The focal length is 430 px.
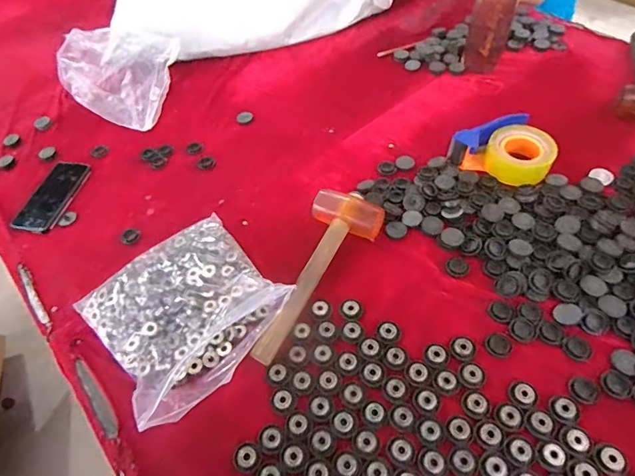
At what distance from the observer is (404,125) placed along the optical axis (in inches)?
33.28

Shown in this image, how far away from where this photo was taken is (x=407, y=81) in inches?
36.61

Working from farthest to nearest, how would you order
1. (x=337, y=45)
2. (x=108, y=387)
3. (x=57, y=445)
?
(x=57, y=445), (x=337, y=45), (x=108, y=387)

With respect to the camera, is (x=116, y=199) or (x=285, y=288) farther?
(x=116, y=199)

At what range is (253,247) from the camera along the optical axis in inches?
26.86

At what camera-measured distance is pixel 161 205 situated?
77.3 cm

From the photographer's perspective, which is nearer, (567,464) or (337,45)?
(567,464)

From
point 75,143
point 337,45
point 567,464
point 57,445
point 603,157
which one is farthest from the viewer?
point 57,445

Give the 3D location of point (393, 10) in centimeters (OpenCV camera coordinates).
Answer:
(19.4, -58.8, 111.7)

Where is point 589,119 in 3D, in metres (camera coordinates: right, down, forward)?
(0.517, -0.226, 0.834)

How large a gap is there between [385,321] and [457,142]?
13.61 inches

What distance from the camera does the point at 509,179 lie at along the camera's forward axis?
0.738m

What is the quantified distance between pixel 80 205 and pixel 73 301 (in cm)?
21.4

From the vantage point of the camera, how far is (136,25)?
39.02 inches

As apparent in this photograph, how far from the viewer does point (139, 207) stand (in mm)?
770

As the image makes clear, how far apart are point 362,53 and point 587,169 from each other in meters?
0.537

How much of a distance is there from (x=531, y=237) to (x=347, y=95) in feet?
1.536

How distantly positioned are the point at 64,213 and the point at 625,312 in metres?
0.910

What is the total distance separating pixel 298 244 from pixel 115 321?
288 millimetres

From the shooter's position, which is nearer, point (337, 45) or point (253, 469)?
point (253, 469)

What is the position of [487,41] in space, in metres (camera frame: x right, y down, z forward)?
(0.343, -0.398, 0.883)

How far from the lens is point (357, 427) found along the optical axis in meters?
0.518

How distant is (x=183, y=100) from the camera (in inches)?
37.14
